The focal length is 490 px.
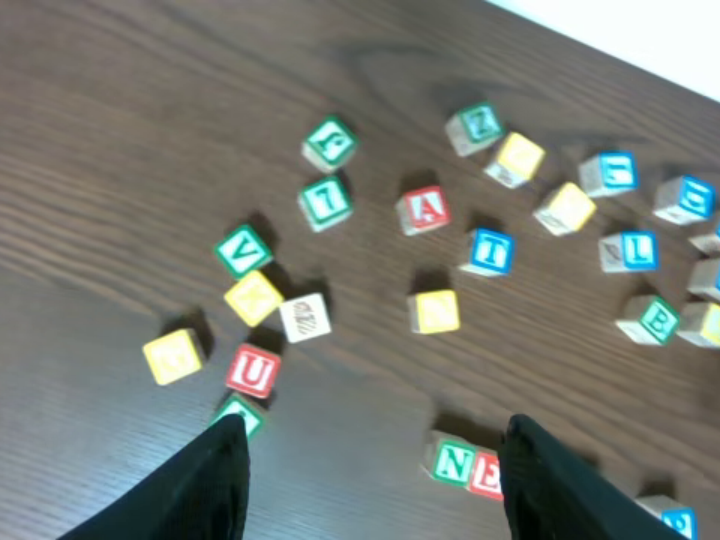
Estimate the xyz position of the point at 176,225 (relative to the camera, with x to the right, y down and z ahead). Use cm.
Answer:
(-14.1, -3.4, 37.6)

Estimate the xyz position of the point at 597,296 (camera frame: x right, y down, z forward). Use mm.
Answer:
(209, 23, 421)

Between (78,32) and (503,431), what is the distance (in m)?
0.463

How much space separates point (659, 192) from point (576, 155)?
0.283 ft

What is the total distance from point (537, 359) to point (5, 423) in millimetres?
406

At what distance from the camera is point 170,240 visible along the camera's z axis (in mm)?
375

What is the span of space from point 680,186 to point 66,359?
51.0 centimetres

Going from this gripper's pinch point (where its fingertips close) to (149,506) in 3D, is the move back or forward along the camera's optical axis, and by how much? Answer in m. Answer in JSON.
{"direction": "back", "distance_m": 0.034}

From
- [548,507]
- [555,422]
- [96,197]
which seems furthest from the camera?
[555,422]

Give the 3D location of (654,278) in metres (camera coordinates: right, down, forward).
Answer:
(0.266, 0.007, 0.431)

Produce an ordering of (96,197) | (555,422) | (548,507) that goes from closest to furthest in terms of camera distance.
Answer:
(548,507), (96,197), (555,422)

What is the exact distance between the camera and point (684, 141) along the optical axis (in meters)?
0.450

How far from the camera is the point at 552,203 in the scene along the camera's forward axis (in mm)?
391

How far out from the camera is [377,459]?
38.0cm

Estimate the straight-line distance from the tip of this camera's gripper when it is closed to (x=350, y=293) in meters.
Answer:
0.296

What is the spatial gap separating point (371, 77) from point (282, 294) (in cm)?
19.7

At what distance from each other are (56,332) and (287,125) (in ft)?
0.764

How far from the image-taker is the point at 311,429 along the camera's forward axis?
1.232 feet

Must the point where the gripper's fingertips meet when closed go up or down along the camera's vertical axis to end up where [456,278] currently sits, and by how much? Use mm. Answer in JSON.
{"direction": "up", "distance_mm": 27}

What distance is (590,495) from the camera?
0.205ft

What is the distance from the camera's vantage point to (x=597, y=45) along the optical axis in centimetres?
44.5

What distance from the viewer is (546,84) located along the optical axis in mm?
435

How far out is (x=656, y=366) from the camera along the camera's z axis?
0.422m

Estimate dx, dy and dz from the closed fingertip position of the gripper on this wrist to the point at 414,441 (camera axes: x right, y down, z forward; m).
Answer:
(0.042, 0.103, 0.291)

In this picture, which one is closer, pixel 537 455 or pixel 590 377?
pixel 537 455

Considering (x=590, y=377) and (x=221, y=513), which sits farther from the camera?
(x=590, y=377)
